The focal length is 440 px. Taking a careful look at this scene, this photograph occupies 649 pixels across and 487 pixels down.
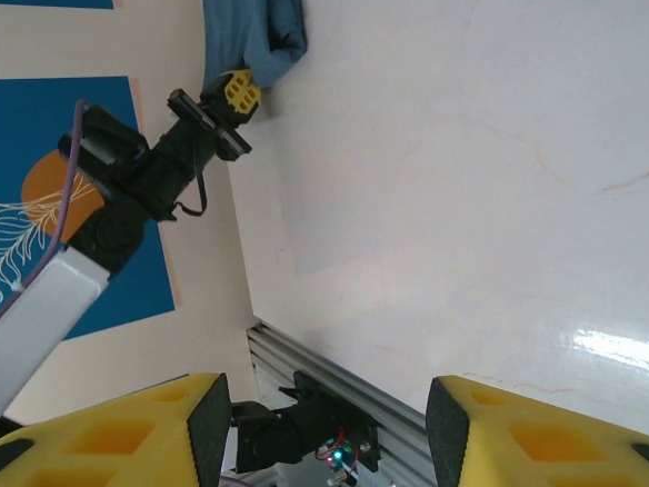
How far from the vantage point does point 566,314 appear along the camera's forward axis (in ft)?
0.91

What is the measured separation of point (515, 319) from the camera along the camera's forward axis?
31.1 centimetres

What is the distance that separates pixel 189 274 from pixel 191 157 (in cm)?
36.2

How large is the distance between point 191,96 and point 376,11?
51.0cm

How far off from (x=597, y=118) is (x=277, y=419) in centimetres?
45.4

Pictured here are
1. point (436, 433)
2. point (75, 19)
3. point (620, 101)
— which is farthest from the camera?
point (75, 19)

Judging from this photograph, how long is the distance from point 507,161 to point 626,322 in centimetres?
11.9

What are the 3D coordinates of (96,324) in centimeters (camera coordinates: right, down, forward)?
(-38.1, 13.4, 72.3)

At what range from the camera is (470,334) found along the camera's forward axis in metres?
0.35

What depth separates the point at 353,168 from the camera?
44.3 cm

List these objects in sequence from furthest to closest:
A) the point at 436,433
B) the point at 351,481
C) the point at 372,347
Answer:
the point at 351,481
the point at 372,347
the point at 436,433

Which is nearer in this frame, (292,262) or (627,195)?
(627,195)

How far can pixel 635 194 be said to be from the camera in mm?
228

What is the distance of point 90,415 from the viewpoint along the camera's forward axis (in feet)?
0.23

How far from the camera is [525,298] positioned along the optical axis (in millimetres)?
301

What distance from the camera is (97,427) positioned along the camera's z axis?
70 mm

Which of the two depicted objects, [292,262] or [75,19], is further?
[75,19]

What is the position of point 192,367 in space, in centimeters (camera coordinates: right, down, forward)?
(-24.6, 23.1, 81.4)

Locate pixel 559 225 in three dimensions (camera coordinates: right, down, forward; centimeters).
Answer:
(14.5, -1.1, 26.8)

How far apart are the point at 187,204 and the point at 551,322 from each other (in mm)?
651

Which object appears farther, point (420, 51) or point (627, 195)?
point (420, 51)

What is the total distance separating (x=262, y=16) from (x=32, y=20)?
43.8 centimetres

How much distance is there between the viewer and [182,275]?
2.595 feet
